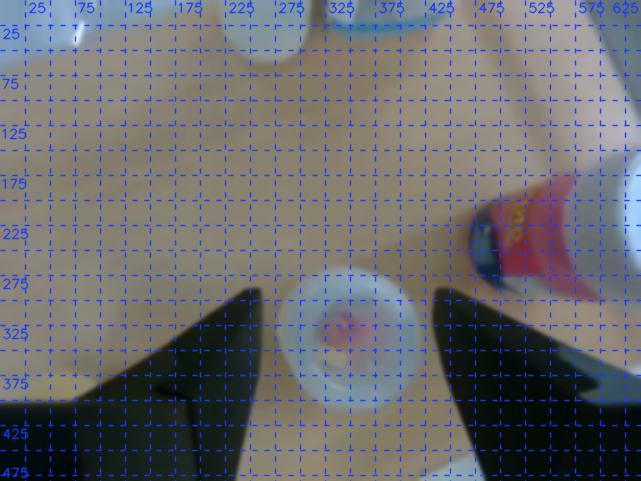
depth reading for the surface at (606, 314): 16.3 cm
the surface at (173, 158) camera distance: 15.8 cm
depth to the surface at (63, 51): 15.8 cm
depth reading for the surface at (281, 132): 16.3 cm
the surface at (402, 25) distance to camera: 16.2 cm
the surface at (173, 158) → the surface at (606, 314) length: 17.2 cm
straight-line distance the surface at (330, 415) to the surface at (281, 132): 10.4 cm
